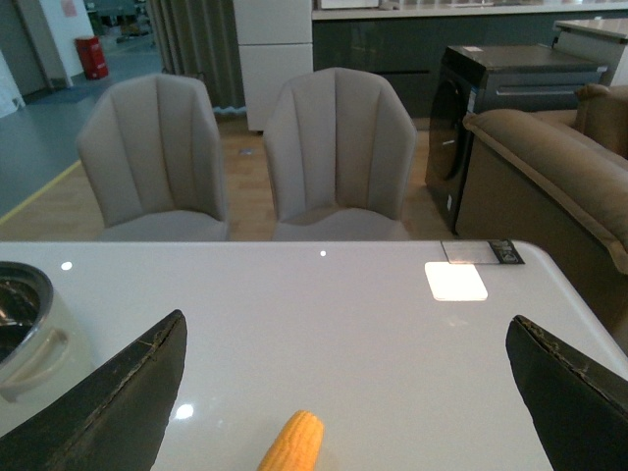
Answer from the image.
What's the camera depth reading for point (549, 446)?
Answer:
3.3 inches
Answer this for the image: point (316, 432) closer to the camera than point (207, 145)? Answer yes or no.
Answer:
yes
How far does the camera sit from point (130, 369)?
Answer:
3.0 inches
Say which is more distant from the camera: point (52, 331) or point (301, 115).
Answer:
point (301, 115)
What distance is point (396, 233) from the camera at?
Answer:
50.4 inches
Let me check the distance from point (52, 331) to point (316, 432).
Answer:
11.5 inches
